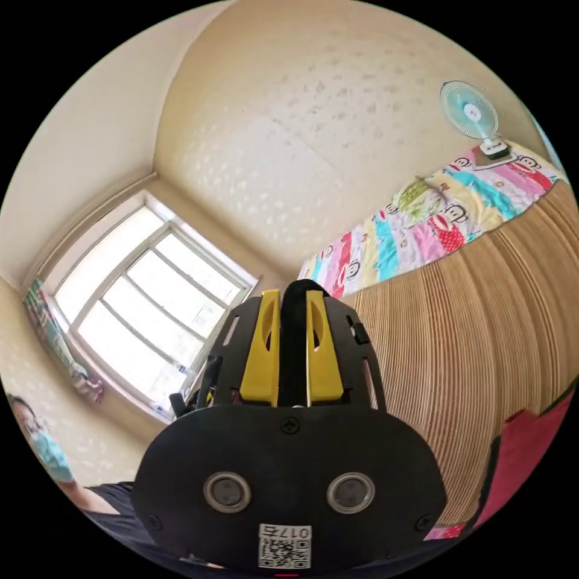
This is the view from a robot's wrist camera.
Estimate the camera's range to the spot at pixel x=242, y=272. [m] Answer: 1.98
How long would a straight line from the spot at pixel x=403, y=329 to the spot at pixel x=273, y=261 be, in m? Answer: 1.76
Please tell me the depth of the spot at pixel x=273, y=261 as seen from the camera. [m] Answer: 2.05
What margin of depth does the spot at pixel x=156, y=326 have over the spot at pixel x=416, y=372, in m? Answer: 1.02
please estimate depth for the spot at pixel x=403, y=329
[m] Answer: 0.48
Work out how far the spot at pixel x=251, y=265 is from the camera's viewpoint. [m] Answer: 2.00
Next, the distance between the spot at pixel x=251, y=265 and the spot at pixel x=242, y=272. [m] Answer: 0.14
